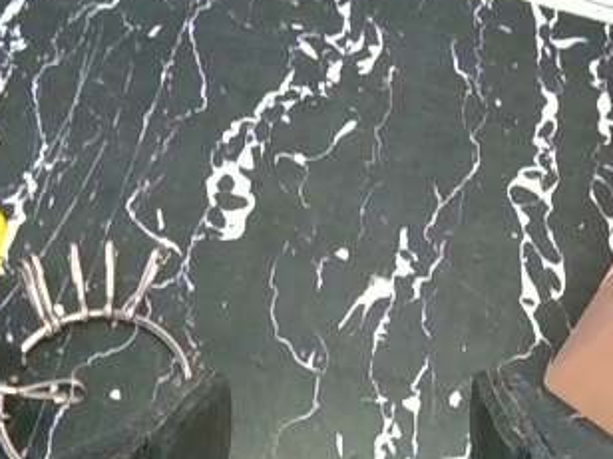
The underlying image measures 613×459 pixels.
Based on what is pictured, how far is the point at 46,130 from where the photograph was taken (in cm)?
41.1

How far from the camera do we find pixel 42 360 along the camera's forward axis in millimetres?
358

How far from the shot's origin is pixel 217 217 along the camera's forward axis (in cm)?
39.6

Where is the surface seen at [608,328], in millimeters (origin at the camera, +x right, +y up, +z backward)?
(121, -40, -302)

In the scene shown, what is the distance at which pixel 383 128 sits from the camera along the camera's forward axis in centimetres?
42.7

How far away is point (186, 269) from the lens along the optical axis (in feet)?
1.254

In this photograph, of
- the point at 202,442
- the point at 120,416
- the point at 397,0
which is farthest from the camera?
the point at 397,0

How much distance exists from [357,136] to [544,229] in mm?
111

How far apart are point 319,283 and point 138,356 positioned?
0.091 meters

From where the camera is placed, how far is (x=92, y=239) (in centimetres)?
38.6

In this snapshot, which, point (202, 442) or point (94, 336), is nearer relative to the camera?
point (202, 442)

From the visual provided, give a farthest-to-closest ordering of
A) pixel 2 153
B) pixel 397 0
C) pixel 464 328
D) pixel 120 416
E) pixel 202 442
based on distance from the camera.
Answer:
pixel 397 0, pixel 2 153, pixel 464 328, pixel 120 416, pixel 202 442

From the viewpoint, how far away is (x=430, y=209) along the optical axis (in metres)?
0.407

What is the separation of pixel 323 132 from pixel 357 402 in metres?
0.147

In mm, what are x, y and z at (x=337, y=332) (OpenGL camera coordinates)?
(15, -50, -373)

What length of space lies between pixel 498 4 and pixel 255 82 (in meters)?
0.158

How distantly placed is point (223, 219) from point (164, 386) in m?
0.088

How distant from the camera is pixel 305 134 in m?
0.422

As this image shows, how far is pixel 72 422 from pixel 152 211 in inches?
4.23

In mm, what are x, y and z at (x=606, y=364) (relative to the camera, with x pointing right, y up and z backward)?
(127, -57, -318)

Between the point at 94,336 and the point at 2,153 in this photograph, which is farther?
the point at 2,153

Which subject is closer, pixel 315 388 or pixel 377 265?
pixel 315 388

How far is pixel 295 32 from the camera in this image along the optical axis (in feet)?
1.479
